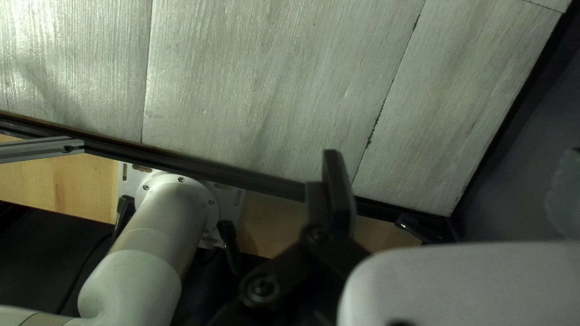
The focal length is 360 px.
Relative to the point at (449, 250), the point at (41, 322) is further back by nine inches.
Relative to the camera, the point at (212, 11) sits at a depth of seventeen inches.
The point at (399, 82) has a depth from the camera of eighteen inches.
